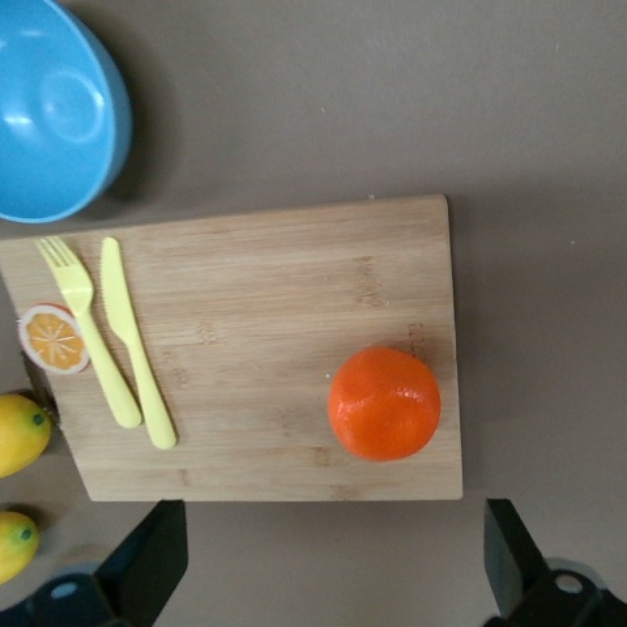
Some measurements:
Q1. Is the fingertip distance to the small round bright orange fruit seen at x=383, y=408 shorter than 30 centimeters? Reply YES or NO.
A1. YES

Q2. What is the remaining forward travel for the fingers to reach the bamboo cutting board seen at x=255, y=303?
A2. Estimated 20.2 centimeters.

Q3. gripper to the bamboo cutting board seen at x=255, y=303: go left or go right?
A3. That's left.

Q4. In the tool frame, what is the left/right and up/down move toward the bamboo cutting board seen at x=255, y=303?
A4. Move the gripper 7.1 centimeters to the left and 5.6 centimeters up.

